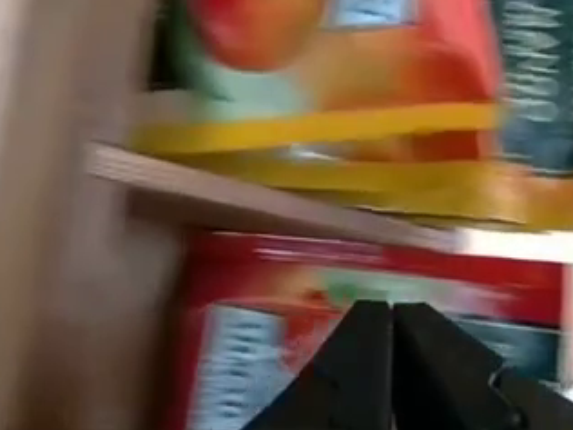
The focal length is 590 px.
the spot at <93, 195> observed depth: 4.9 inches
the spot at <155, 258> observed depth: 5.2 inches
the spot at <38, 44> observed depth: 4.6 inches
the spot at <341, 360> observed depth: 3.0 inches
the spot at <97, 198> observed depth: 4.9 inches
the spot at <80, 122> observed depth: 4.8 inches
